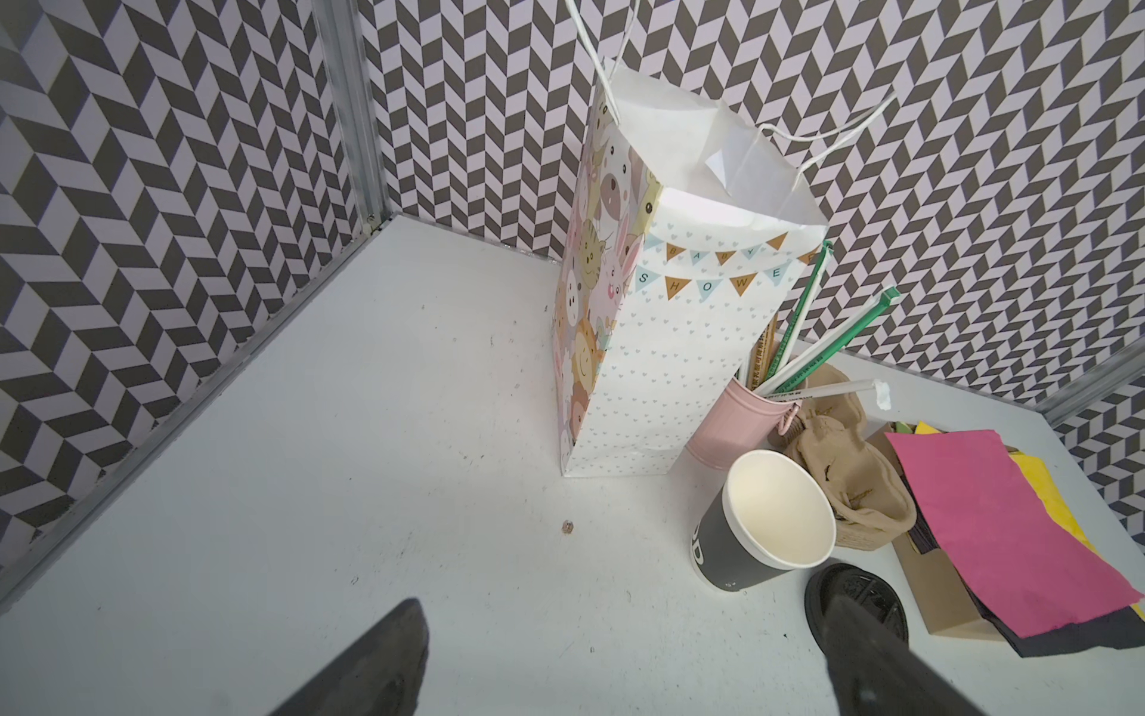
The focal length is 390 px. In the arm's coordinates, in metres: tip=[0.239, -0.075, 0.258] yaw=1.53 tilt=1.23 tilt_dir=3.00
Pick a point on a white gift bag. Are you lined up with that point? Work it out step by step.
White gift bag: at (669, 347)
Spot straight below the gripper: below the picture
Gap right in the picture ≈ 0.064 m
Gap up in the picture ≈ 0.188 m
Picture right, in the arm's axes = (cos(yaw), sin(yaw)) = (cos(1.53), sin(1.53)) = (0.041, 0.999)
Picture up, in the arm's axes = (-sin(yaw), cos(yaw)) = (-0.999, 0.041)
Move = gap right × picture right + gap up × picture up = 0.064 × (0.041, 0.999) + 0.188 × (-0.999, 0.041) = (-0.185, 0.072) m
New position = tip + move = (0.239, -0.075) + (-0.185, 0.072) = (0.054, -0.003) m
Distance to move = √((-0.185)² + 0.072²) = 0.199 m
Lined up (within 0.02 m)? 0.199 ≥ 0.02, so no
